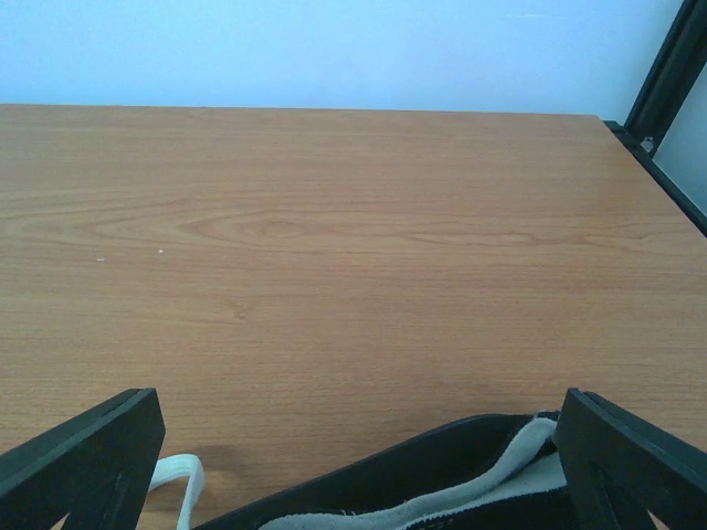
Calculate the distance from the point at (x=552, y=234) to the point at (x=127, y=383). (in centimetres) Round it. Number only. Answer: 27
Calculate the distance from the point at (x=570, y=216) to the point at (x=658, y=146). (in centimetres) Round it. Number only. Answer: 23
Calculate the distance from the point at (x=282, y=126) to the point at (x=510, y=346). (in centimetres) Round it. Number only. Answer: 29
